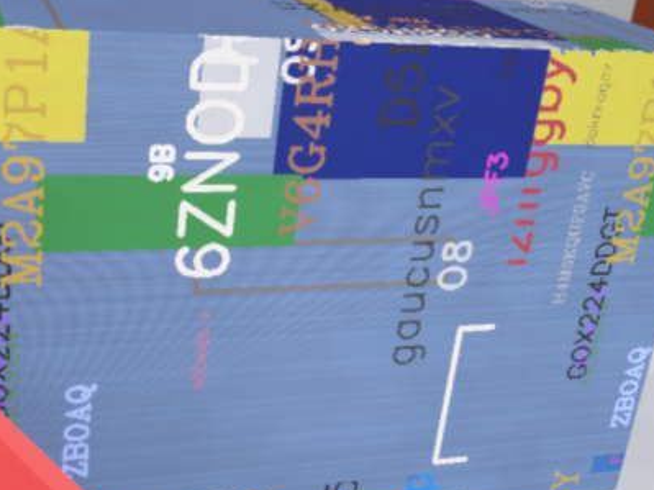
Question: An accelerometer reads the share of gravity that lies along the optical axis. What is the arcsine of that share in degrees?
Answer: 23

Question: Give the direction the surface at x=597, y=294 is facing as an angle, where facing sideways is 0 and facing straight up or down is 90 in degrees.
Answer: 0

